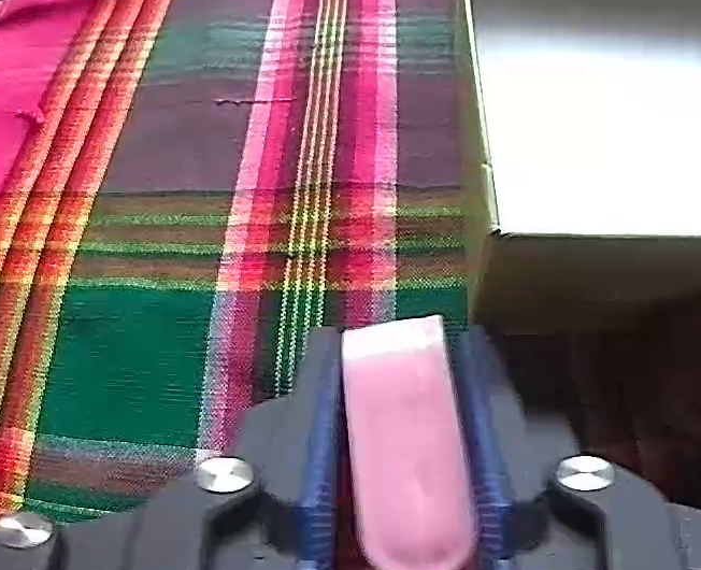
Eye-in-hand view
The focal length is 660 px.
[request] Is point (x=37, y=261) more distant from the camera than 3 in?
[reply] yes
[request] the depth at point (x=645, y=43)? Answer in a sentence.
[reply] Relative to the camera, point (x=645, y=43) sits at a depth of 7 in.
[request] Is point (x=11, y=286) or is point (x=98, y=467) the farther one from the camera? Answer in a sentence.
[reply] Measured from the camera, the farther of point (x=11, y=286) and point (x=98, y=467) is point (x=11, y=286).
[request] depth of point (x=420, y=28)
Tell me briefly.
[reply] Along the camera's viewing axis, point (x=420, y=28) is 7 in out.
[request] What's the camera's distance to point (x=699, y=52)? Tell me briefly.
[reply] The scene depth at point (x=699, y=52) is 7 in.
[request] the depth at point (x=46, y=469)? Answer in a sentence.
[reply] From where the picture was taken, point (x=46, y=469) is about 5 in away.
